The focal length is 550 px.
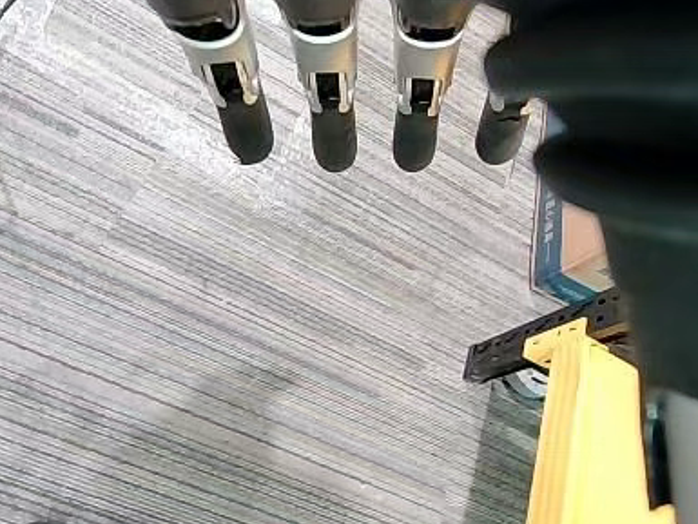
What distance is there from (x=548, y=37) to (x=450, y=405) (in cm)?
66.3

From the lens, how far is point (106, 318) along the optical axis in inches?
22.27

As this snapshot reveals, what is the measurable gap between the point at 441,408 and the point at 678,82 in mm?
660

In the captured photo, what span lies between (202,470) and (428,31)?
1.721 ft

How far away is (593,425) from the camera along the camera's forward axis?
19.62 inches

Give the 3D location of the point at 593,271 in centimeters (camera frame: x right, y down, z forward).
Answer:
(33.8, 1.2, 73.3)

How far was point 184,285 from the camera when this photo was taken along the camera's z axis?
0.605 metres

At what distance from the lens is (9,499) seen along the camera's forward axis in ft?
1.598

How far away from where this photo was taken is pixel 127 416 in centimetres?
54.1

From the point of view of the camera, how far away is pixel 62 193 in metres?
0.593

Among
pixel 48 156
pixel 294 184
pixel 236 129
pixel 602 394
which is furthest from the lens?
pixel 294 184

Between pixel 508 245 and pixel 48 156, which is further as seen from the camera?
pixel 508 245

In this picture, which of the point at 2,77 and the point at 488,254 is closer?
the point at 2,77

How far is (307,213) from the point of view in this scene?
0.699m

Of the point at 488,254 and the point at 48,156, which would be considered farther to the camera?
the point at 488,254

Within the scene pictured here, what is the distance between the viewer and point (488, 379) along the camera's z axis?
0.689 m

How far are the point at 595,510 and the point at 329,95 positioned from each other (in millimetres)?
457

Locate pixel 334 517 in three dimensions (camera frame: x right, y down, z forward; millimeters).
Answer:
(-14, 265, 578)

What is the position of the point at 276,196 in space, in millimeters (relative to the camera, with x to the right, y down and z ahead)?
(-90, -82, 689)

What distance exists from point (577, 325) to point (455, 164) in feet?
1.184

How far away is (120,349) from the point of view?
561 millimetres

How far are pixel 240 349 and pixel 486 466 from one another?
33.3cm

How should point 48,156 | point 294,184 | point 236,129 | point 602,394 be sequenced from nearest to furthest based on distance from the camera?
point 236,129, point 602,394, point 48,156, point 294,184
